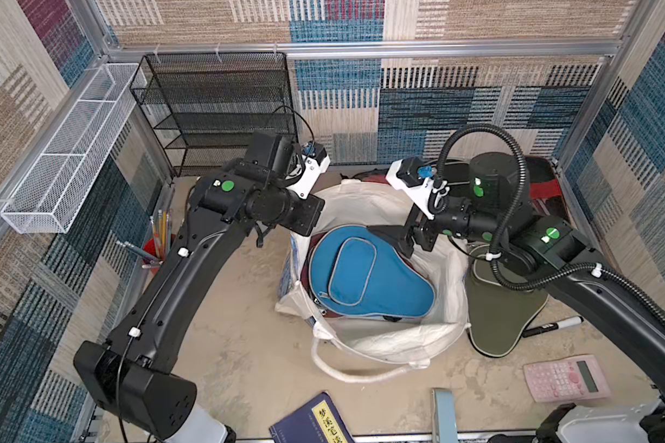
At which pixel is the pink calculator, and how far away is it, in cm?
(570, 378), 83.0 cm
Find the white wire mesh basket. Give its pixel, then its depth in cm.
(48, 198), 71.4 cm
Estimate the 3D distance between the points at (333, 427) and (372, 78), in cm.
79.7
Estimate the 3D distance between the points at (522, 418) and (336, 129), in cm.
82.1
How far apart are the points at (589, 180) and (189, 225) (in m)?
1.080
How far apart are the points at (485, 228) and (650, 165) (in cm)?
60.6
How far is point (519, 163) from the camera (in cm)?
46.7
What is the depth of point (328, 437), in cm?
76.8
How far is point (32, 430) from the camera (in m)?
0.733
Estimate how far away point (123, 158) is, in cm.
104.1
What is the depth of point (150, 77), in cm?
94.5
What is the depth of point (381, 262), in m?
0.892
